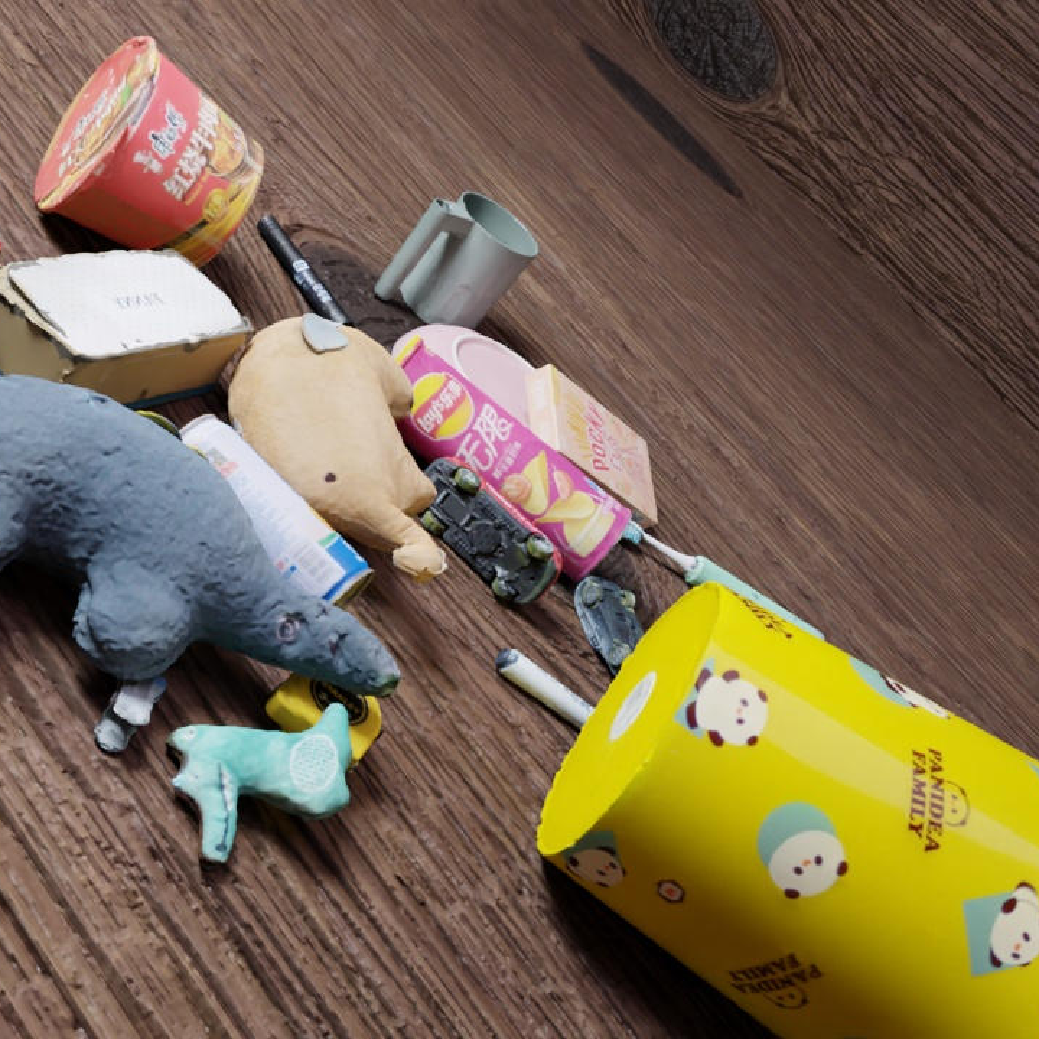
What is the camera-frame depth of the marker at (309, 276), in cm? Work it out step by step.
Opposite edges: (262, 217), (340, 324)
Real span across the line of sight ≈ 10.7 cm
Span in pixels = √((340 − 262)² + (324 − 217)²) = 132 px
Focal length ≈ 1320 px
Distance from the camera = focal length × real span ÷ span in pixels = 1320 × 10.7 ÷ 132 = 107.0 cm
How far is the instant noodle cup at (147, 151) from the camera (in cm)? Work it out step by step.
Opposite edges: (66, 109), (253, 202)
Real span across the line of sight ≈ 14.6 cm
Span in pixels = √((253 − 66)² + (202 − 109)²) = 209 px
Distance from the camera = focal length × real span ÷ span in pixels = 1320 × 14.6 ÷ 209 = 92.2 cm
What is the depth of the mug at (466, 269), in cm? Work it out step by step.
Opposite edges: (501, 205), (421, 320)
Real span across the line of sight ≈ 12.3 cm
Span in pixels = √((501 − 421)² + (320 − 205)²) = 140 px
Distance from the camera = focal length × real span ÷ span in pixels = 1320 × 12.3 ÷ 140 = 116.0 cm
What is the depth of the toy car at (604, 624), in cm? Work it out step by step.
Opposite edges: (579, 581), (616, 673)
Real span across the line of sight ≈ 7.2 cm
Span in pixels = √((616 − 579)² + (673 − 581)²) = 99 px
Distance from the camera = focal length × real span ÷ span in pixels = 1320 × 7.2 ÷ 99 = 96.0 cm
